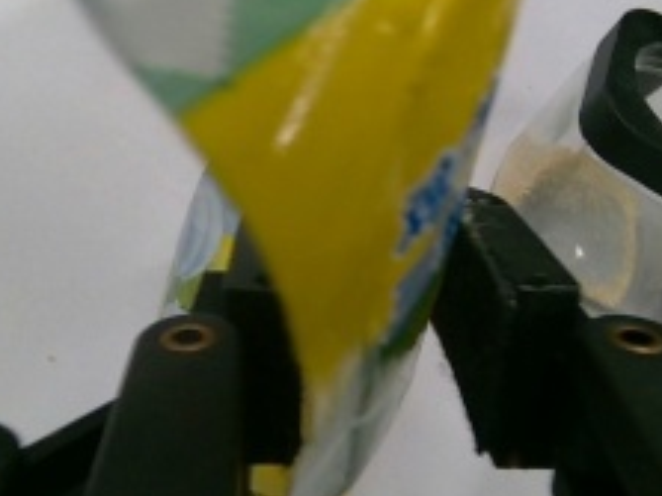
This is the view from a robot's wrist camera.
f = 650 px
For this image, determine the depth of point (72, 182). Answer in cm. 22.1cm.
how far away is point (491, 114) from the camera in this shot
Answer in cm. 30.6cm.
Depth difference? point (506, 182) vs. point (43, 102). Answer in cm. 4.2cm.
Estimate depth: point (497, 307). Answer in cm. 8.0cm.
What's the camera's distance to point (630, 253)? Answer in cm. 23.8cm.
